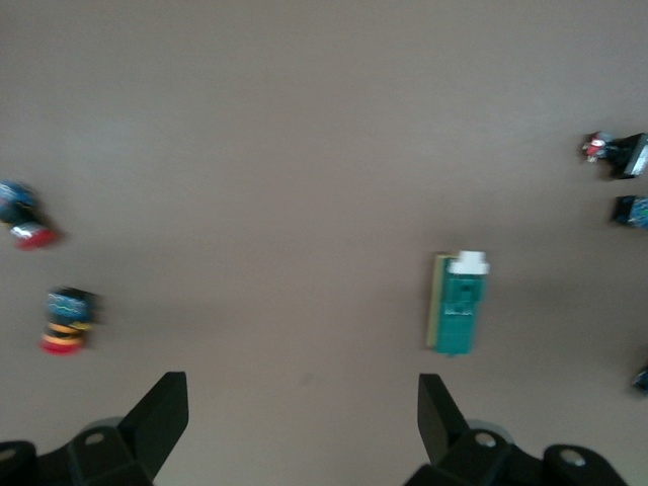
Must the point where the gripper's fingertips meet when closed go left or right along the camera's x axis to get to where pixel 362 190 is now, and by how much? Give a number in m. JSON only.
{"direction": "right", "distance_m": 0.054}

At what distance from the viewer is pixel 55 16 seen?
1.423 ft

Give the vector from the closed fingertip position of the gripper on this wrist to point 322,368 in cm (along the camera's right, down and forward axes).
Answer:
(0.4, 9.5, 34.8)

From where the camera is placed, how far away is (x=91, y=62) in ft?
1.451

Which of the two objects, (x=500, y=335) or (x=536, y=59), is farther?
(x=500, y=335)

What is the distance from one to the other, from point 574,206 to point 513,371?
0.754 ft

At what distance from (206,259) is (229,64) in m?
0.231

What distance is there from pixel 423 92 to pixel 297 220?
0.214m

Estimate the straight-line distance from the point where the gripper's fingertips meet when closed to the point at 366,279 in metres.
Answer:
0.338

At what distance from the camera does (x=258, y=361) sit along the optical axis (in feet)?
1.664

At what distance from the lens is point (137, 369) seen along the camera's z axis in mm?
502

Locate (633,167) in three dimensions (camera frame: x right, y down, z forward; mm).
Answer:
(359, -94, 456)

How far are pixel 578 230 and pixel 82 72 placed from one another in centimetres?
62.9

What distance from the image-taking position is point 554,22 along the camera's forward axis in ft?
1.500

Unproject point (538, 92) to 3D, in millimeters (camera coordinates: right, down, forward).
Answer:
(254, -187, 469)

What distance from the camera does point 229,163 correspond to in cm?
46.7

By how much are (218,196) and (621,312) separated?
21.48 inches

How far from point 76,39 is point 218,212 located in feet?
0.807

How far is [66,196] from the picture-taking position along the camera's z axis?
0.464 meters

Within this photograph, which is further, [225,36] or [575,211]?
[575,211]

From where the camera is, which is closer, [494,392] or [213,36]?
[213,36]

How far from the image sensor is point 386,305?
1.650 ft

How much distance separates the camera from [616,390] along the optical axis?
1.759 feet

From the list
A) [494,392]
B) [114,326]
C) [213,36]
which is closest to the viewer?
[213,36]

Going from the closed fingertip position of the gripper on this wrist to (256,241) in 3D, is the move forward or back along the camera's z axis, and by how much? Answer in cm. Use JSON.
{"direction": "forward", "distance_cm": 31.8}

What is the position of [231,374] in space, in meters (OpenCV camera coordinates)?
(-0.124, 0.165, 0.508)

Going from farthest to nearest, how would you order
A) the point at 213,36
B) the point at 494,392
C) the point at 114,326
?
1. the point at 494,392
2. the point at 114,326
3. the point at 213,36
